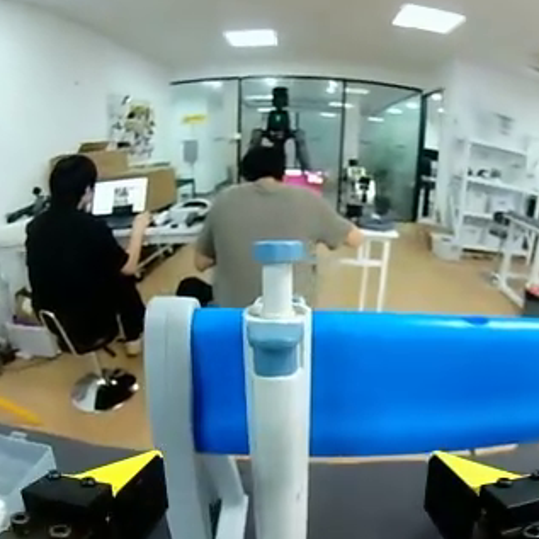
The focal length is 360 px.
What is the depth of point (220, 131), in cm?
499.5
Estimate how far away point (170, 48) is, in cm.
352.6
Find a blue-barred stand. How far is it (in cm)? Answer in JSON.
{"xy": [446, 378], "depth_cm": 15.7}
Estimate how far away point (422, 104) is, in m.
4.635
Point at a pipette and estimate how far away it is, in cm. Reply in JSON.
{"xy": [276, 463], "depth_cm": 12.9}
